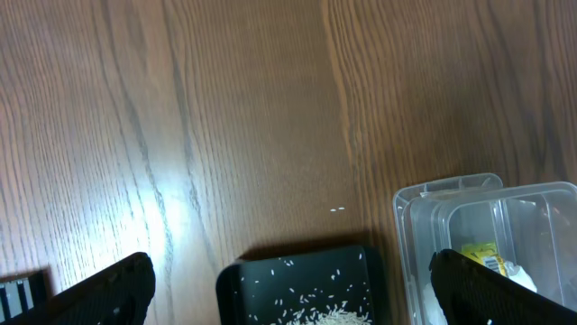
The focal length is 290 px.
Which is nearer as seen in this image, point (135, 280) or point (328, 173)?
point (135, 280)

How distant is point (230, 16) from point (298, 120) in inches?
6.08

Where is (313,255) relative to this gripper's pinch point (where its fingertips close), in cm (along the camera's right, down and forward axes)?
(2.9, 7.9, 26.5)

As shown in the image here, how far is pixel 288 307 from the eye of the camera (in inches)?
14.18

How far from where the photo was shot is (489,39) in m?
0.376

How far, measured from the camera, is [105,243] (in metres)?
0.353

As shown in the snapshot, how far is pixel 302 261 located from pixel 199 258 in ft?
0.414

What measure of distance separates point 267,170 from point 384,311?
230 millimetres

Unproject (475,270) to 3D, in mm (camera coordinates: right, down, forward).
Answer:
(48, 28, 75)

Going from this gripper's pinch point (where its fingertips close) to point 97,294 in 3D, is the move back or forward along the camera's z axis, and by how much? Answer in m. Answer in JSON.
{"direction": "back", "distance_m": 0.026}

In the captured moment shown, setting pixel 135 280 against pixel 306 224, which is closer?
pixel 135 280

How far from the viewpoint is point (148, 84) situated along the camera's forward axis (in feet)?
1.171

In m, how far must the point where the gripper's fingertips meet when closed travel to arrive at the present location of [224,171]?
0.278

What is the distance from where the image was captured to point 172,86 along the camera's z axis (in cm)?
35.8

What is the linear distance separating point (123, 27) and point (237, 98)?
16.6cm

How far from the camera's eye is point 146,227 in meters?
0.356

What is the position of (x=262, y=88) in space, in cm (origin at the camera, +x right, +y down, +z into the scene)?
(-3.4, -9.2, 36.3)

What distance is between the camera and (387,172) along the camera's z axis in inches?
14.52

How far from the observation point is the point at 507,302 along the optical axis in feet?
0.209

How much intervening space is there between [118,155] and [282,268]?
24.4 centimetres

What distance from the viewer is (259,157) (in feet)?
1.188

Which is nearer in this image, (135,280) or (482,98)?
(135,280)

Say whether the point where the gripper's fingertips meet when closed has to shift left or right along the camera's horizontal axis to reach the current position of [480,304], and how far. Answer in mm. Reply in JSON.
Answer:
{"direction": "right", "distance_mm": 49}

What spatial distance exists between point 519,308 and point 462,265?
0.020 meters

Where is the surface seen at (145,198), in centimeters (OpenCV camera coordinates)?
(-17.7, 4.2, 35.6)
